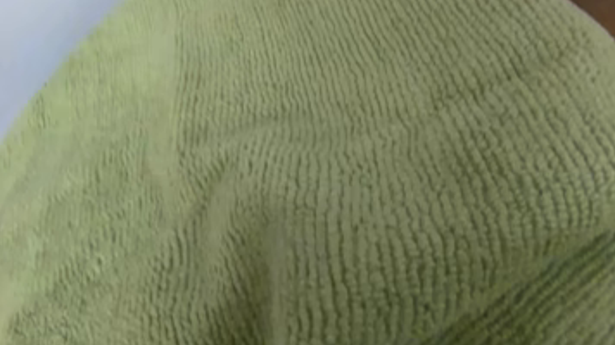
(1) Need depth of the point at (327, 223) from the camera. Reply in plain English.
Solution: Close to 102 mm.
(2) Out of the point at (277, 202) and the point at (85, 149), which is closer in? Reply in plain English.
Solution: The point at (277, 202) is closest.
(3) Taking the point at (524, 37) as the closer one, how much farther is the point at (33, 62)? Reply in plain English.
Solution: Around 104 mm deeper.
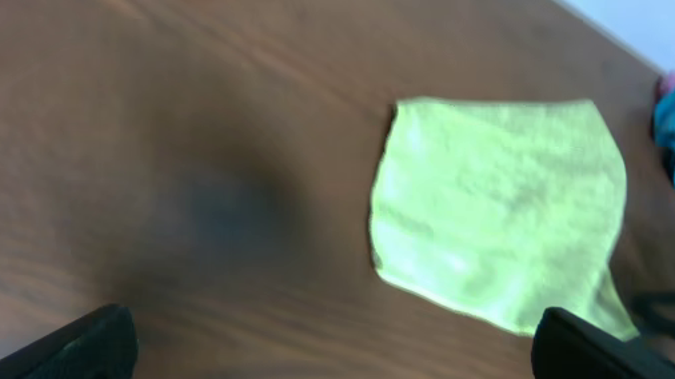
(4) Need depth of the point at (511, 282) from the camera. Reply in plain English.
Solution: Close to 339 mm.
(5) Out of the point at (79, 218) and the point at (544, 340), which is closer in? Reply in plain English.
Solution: The point at (544, 340) is closest.
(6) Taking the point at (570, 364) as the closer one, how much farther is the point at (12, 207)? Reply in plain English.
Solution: Around 119 mm deeper.
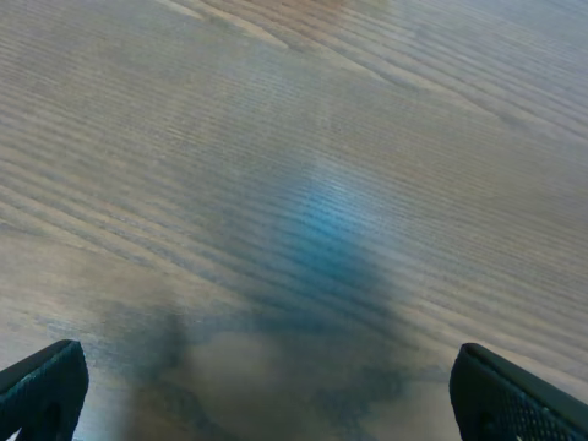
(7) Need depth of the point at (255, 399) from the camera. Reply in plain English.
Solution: Close to 165 mm.
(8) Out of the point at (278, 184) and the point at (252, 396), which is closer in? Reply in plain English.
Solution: The point at (252, 396) is closest.
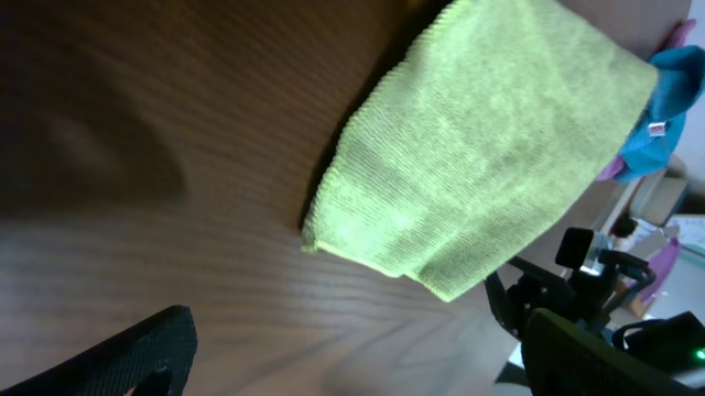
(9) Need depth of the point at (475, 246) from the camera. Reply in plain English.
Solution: Close to 261 mm.
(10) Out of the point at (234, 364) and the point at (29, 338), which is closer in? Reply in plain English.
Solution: The point at (29, 338) is closest.
